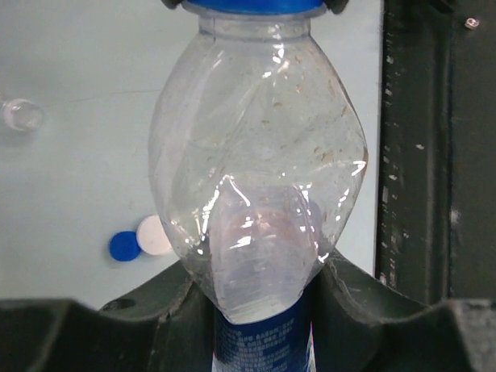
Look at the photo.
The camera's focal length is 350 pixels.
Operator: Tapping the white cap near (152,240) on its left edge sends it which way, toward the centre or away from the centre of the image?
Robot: toward the centre
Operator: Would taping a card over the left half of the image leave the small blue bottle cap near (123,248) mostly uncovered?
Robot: no
